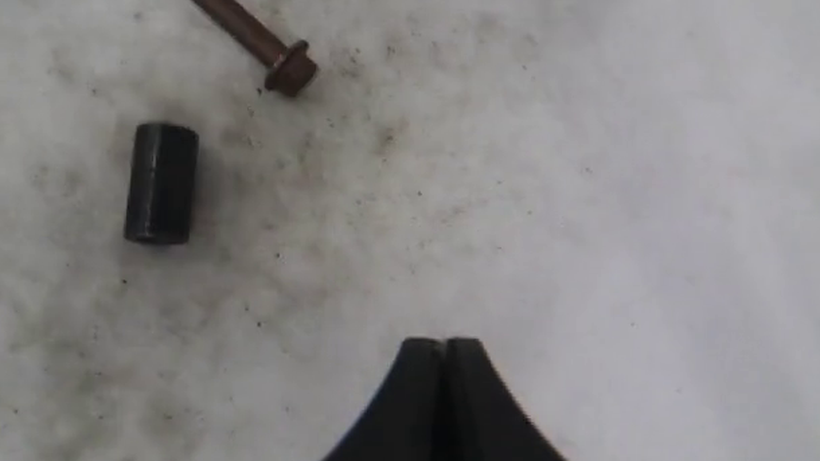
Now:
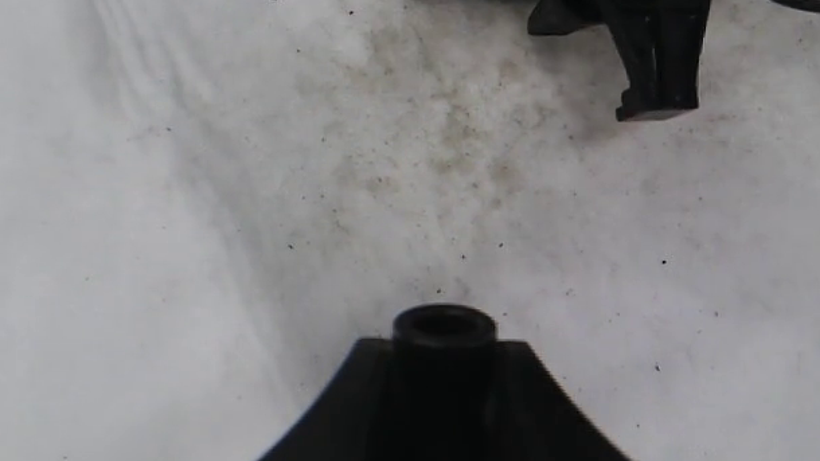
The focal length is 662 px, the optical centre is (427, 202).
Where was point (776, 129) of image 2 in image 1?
[574, 151]
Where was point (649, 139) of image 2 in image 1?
[409, 233]
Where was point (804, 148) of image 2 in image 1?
[614, 166]
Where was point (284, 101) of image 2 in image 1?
out of view
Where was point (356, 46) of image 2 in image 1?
out of view
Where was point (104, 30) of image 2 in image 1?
out of view
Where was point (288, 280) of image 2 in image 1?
out of view
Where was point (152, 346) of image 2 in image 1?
out of view
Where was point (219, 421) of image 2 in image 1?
out of view
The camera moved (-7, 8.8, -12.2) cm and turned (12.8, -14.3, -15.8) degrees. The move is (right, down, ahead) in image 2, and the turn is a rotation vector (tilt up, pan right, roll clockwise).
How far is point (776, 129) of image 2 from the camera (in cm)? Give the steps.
Match in image 1: (574, 151)
Lens distortion: small
Corrected for the turn = (574, 151) rotated by (-12.8, 14.3, 15.8) degrees = (752, 372)
Disparity in y = 372 − 129 = 243 px
Pixels from centre = 372 − 202 = 170 px
Depth = (focal length × move down − pixels from centre × move ahead) / disparity = (662 × 8.8 − 170 × (-12.2)) / 243 = (5825.6 − (-2074)) / 243 = 7899.6 / 243 = 32.5 cm
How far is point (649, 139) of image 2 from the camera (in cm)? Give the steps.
Match in image 1: (409, 233)
Lens distortion: small
Corrected for the turn = (409, 233) rotated by (-12.8, 14.3, 15.8) degrees = (548, 404)
Disparity in y = 404 − 139 = 265 px
Pixels from centre = 404 − 202 = 202 px
Depth = (focal length × move down − pixels from centre × move ahead) / disparity = (662 × 8.8 − 202 × (-12.2)) / 265 = (5825.6 − (-2464.4)) / 265 = 8290 / 265 = 31.3 cm
